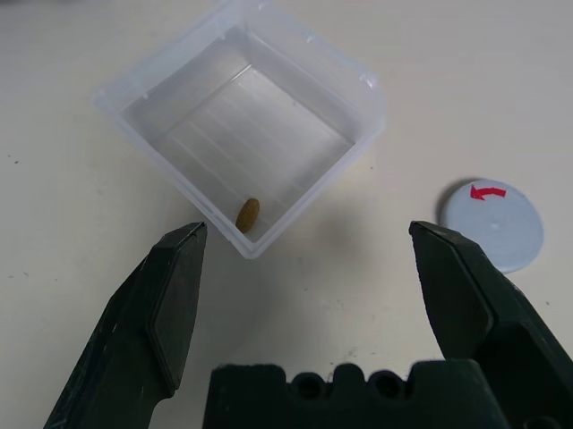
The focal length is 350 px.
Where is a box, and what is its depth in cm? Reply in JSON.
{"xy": [249, 109], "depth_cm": 21.6}
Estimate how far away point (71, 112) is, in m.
0.218
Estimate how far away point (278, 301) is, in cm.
17.4
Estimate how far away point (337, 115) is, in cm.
20.8
